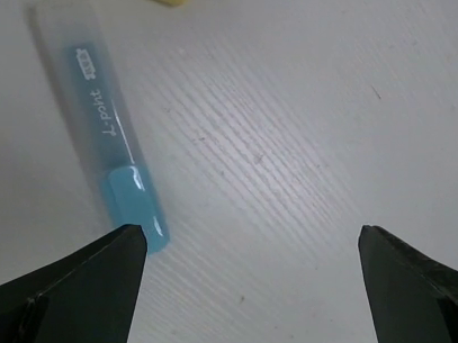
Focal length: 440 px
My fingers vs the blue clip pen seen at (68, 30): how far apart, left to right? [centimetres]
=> left: 8.0cm
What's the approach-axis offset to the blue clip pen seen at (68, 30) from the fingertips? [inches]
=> 3.6in
